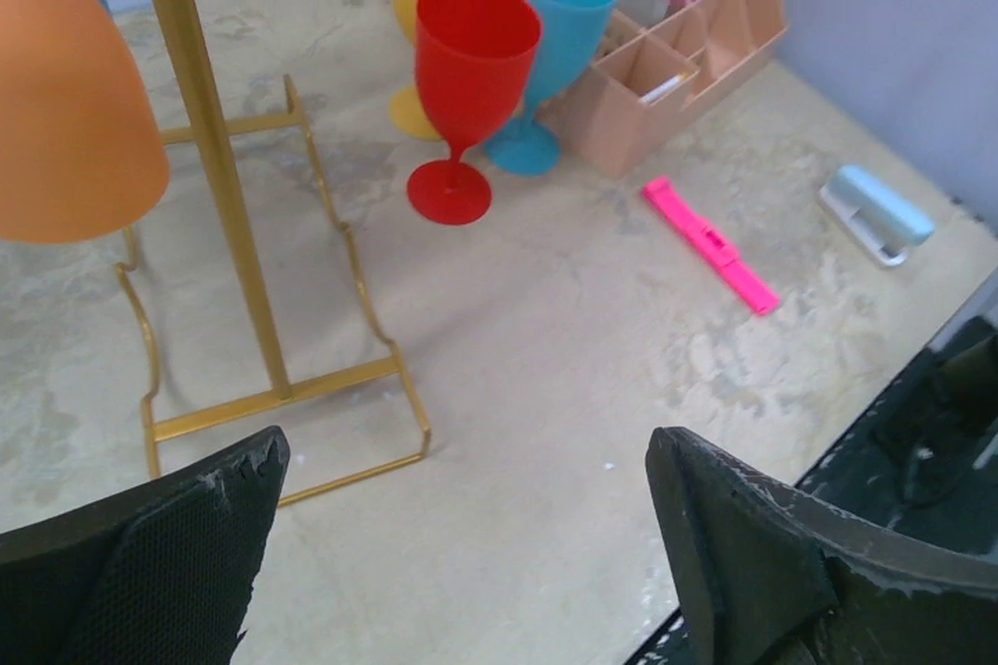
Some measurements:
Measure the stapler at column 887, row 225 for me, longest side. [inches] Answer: 3.8 inches
